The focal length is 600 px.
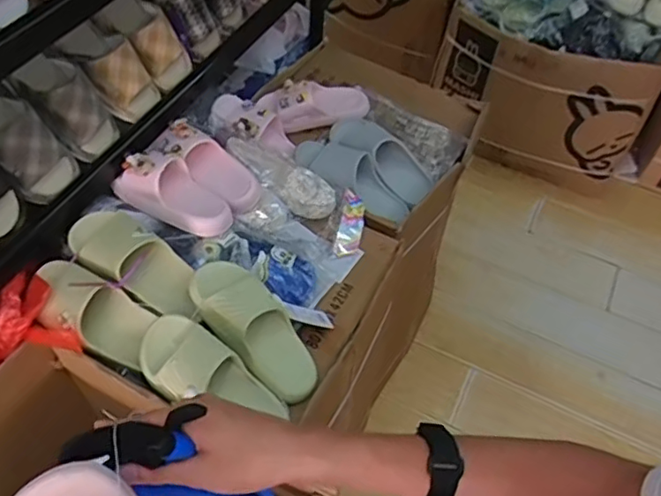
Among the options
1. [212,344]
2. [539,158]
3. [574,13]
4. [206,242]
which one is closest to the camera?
[212,344]

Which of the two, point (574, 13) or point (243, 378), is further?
point (574, 13)

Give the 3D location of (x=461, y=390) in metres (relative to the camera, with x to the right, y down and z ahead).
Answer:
(0.372, 0.404, 1.708)

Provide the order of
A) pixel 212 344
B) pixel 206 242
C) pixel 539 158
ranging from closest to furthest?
1. pixel 212 344
2. pixel 206 242
3. pixel 539 158

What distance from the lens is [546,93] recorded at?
187.8 cm

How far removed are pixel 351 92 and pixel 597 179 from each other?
1.228 m

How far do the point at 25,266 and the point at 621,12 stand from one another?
5.803 feet

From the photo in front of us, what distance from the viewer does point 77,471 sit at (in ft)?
1.345

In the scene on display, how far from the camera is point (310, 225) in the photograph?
1.049m

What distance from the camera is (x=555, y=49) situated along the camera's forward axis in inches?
73.54

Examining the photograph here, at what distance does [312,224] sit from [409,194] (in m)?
0.240

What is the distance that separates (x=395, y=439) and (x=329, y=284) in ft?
1.790

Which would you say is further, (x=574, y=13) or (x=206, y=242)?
(x=574, y=13)

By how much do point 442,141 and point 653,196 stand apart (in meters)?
1.225

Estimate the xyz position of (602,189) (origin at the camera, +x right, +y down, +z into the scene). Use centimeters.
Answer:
(96.4, -20.8, 214.6)

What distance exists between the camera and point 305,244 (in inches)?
40.66

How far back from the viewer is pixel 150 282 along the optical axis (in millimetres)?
903

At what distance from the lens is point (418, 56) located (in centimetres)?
230.4

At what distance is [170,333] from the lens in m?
0.826

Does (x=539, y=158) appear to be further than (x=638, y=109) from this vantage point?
Yes

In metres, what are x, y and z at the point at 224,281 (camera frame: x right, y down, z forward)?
(-0.151, 0.048, 0.852)

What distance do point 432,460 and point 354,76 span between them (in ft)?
3.656

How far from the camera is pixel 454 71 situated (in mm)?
2187
